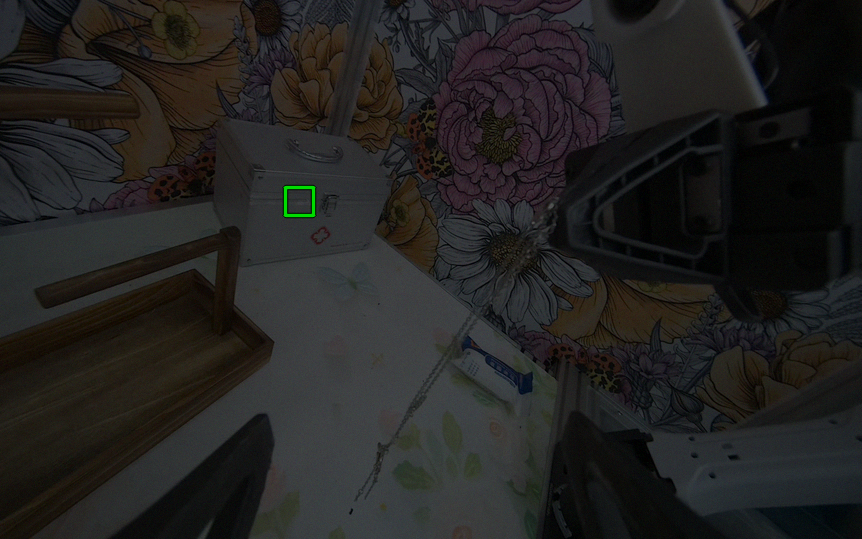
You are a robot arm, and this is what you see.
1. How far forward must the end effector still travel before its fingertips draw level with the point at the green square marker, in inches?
About 15.7 in.
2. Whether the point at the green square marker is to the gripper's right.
No
